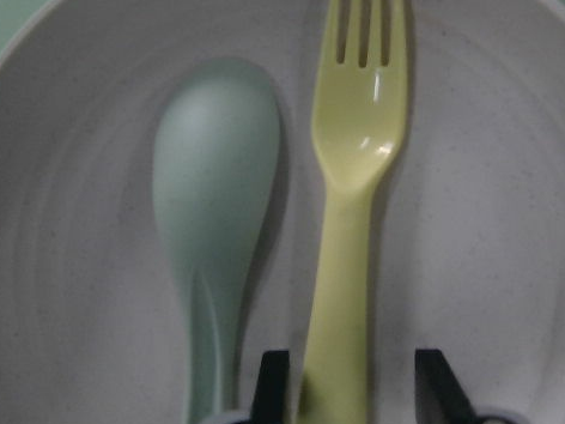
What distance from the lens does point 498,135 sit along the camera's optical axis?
0.472ft

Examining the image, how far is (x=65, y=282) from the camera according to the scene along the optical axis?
17.3cm

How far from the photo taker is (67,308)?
0.174 m

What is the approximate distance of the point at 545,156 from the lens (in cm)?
13.9

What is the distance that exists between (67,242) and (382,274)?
94 millimetres

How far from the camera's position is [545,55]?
0.127 meters

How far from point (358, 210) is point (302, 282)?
0.090 ft

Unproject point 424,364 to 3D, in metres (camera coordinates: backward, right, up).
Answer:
(-0.146, 0.037, -0.040)

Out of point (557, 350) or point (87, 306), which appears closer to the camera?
point (557, 350)

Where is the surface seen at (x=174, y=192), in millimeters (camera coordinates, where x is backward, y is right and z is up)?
(-156, -30, 6)

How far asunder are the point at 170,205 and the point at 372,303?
0.063 metres

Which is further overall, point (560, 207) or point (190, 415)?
point (190, 415)

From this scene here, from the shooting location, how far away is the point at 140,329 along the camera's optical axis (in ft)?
0.568

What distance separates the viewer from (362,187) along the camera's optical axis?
0.494ft

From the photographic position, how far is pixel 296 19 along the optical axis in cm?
15.0

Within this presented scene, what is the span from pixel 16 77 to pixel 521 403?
161 millimetres

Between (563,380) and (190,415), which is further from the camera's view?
(190,415)

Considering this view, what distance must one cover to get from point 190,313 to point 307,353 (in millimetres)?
36

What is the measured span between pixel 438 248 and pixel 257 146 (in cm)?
5.7

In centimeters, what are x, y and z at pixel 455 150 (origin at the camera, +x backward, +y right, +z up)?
(-14.8, 4.7, 1.7)

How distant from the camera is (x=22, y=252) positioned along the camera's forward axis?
0.169m
